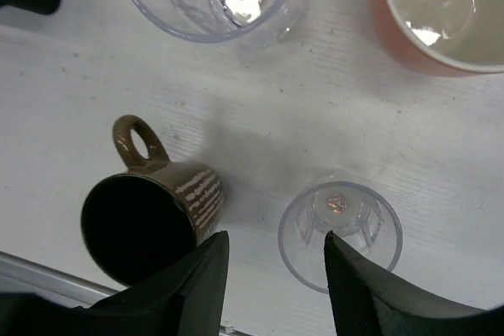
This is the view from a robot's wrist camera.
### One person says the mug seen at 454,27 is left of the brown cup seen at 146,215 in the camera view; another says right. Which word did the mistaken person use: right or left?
left

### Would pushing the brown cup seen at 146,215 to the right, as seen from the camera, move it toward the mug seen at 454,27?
yes

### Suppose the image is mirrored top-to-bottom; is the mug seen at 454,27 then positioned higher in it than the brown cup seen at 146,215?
no

